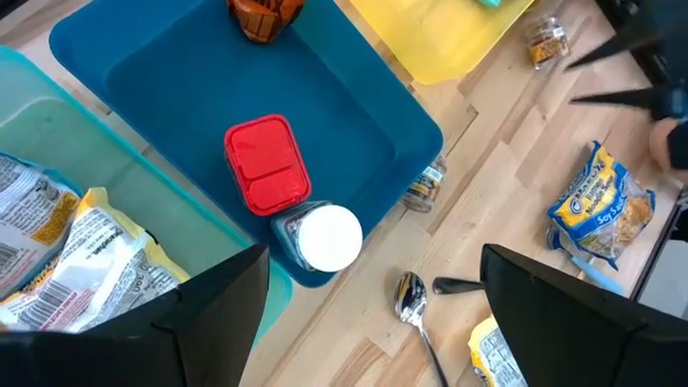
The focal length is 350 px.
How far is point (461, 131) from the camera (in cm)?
41.0
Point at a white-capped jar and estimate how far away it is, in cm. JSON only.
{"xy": [316, 229], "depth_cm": 23.0}
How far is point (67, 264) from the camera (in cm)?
22.4
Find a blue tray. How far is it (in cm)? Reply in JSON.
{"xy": [161, 54], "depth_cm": 30.0}
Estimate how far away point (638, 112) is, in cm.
52.4
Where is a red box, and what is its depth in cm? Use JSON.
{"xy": [261, 149], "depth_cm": 24.4}
